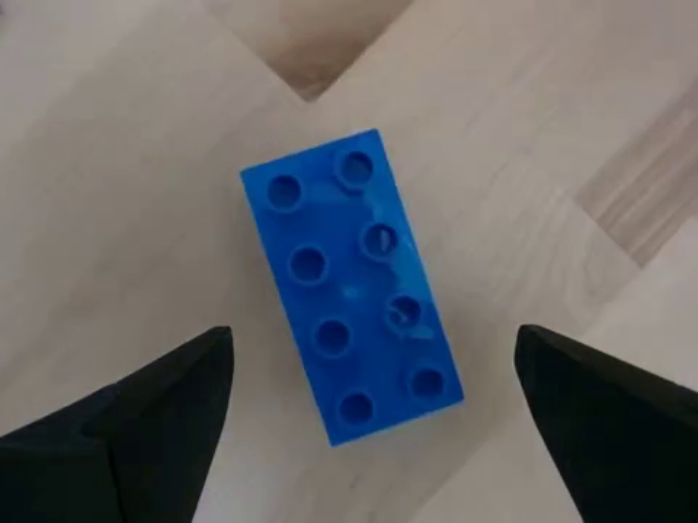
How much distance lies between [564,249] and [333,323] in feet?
0.23

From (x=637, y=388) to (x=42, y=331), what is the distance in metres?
0.13

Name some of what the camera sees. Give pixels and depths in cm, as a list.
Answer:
- blue block (352, 285): 10.3 cm

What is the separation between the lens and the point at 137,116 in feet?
0.38

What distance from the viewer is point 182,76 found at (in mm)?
118

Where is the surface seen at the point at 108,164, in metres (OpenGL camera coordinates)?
(-0.061, 0.024, -0.115)

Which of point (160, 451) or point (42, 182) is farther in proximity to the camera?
point (42, 182)

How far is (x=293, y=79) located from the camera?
122 mm

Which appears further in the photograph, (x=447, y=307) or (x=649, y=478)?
(x=447, y=307)

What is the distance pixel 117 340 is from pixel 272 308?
0.04 metres

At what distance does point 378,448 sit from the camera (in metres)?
0.12

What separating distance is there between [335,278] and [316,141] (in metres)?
0.04

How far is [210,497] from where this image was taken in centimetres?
11.7

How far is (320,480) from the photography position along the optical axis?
12.1 centimetres

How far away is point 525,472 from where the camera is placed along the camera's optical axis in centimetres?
12.9

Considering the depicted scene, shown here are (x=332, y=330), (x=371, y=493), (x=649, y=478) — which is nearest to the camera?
(x=649, y=478)

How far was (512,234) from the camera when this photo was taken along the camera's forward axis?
129 millimetres

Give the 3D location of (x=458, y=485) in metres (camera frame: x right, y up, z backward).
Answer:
(0.029, -0.060, -0.126)
